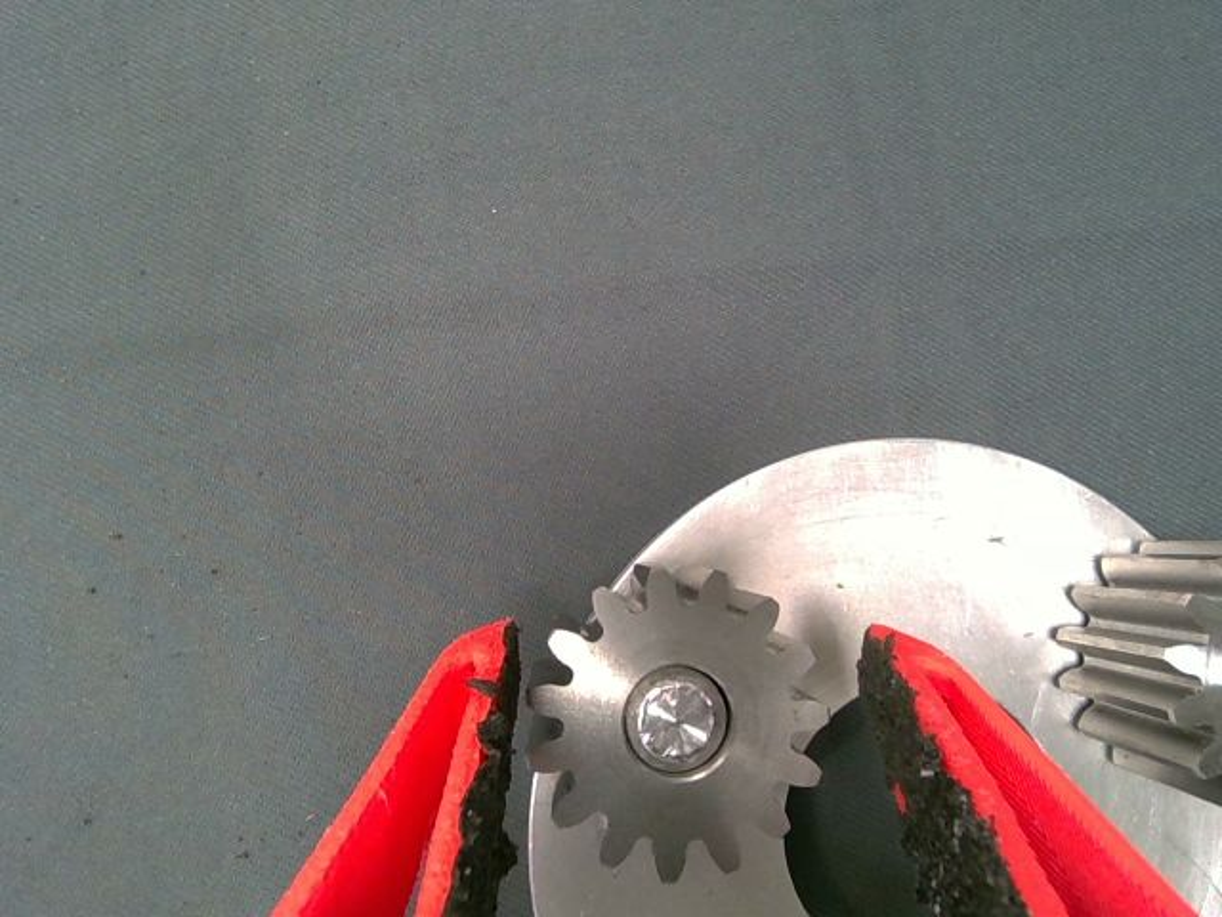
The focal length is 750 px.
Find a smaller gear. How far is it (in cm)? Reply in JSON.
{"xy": [673, 719], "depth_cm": 9.5}
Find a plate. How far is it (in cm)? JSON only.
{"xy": [917, 537], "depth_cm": 13.8}
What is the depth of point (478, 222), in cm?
14.4
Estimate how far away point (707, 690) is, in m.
0.096
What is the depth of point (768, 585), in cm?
13.4
